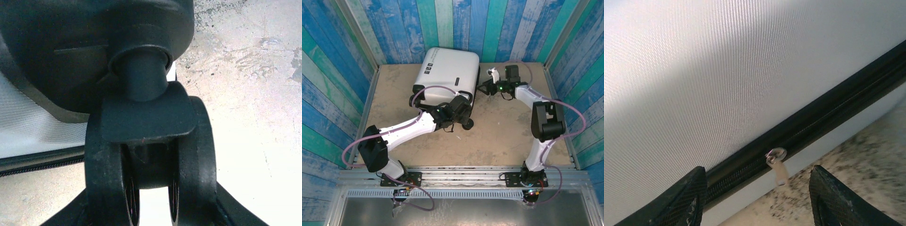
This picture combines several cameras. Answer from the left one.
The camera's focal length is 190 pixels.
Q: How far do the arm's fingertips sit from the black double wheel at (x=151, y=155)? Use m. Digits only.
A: 0.030
